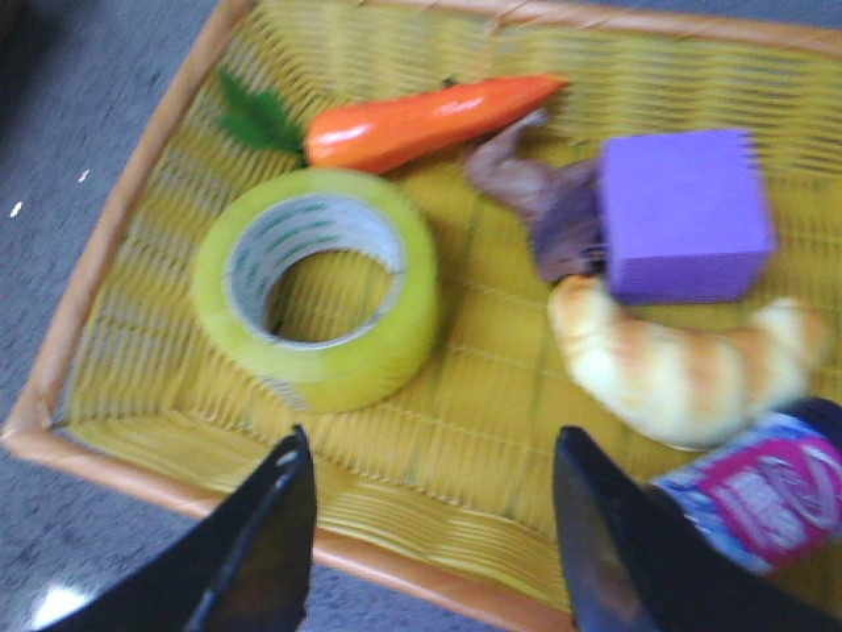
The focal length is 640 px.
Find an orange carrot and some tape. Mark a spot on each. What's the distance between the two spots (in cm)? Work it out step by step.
Orange carrot: at (372, 137), depth ≈ 34.4 cm
Tape: at (303, 213), depth ≈ 32.1 cm
Gap across the image ≈ 5.5 cm
Depth gap = 34.4 − 32.1 = 2.3 cm
Distance = √(gap across the image² + depth gap²) = √(5.5² + 2.3²) = 6.0 cm
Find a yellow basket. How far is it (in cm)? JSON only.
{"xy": [434, 474], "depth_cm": 29.8}
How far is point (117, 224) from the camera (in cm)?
30.8
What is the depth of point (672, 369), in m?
0.266
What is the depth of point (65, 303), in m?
0.291
